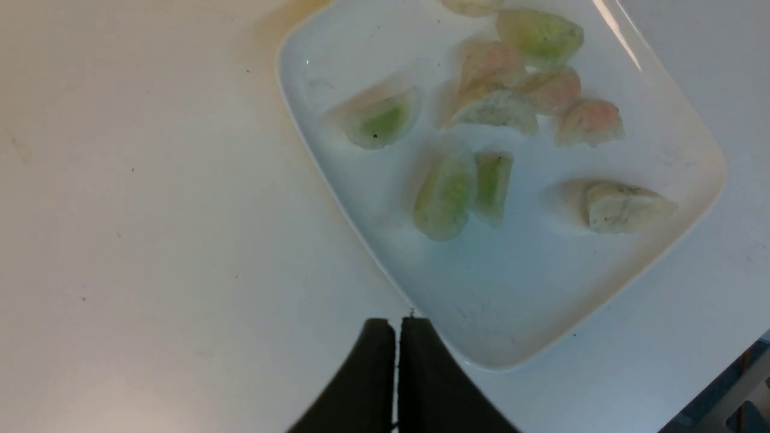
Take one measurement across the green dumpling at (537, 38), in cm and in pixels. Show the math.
True size ≈ 5.2 cm
Opposite edges: (497, 29), (578, 48)
Size in pixels = √((578 − 497)² + (48 − 29)²) = 83 px
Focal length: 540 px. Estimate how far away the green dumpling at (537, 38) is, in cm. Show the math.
Distance = focal length × true size / size in pixels = 540 × 5.2 / 83 = 33.8 cm
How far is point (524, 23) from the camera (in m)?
0.336
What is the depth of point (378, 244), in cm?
31.1
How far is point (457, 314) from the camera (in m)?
0.315
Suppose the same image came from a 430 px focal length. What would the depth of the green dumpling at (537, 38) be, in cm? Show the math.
Distance = focal length × true size / size in pixels = 430 × 5.2 / 83 = 26.9 cm
